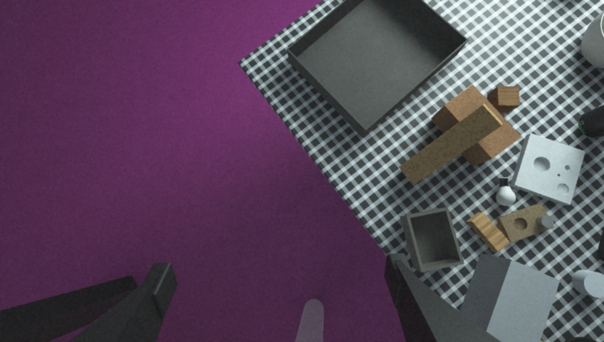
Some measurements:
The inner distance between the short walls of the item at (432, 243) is 87 mm.
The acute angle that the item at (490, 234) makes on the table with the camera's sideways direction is 53 degrees.
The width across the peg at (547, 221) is 20 mm.
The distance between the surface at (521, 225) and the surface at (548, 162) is 128 mm.
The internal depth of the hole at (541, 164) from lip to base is 10 mm.
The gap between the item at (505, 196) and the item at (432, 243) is 102 mm.
